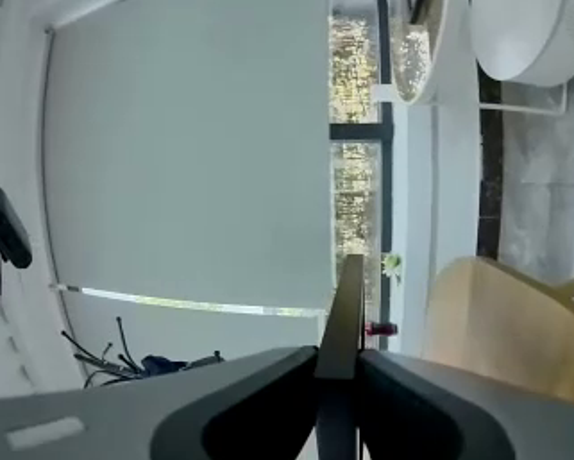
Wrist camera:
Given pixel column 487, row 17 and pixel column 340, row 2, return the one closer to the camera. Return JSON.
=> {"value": "pixel column 487, row 17"}
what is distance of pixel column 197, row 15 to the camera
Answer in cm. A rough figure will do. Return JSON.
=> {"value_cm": 109}
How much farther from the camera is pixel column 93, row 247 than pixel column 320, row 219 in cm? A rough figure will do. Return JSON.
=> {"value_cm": 34}
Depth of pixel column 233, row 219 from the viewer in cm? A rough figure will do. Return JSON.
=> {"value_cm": 123}
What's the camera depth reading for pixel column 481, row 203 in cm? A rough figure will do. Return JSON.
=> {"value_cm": 81}
